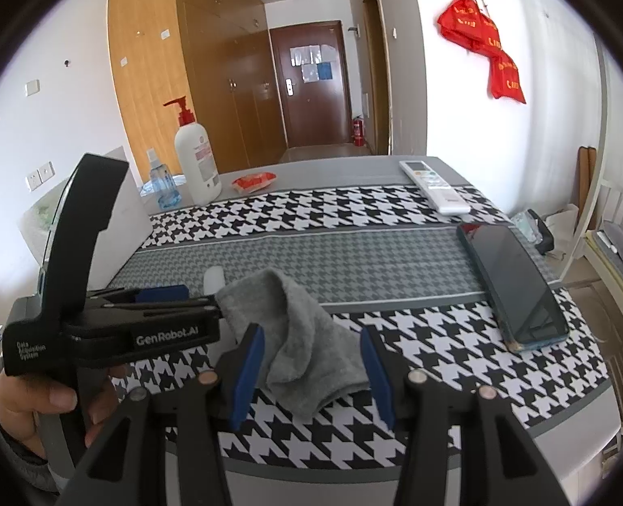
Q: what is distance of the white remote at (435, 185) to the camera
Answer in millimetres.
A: 316 millimetres
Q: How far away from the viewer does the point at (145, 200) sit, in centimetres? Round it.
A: 52 centimetres
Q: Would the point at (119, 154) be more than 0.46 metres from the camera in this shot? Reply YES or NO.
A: NO
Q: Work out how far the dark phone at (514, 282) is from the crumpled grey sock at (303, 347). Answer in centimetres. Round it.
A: 19 centimetres
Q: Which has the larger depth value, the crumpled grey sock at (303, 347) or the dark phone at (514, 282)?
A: the dark phone
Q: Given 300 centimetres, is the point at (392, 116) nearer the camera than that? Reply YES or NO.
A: YES
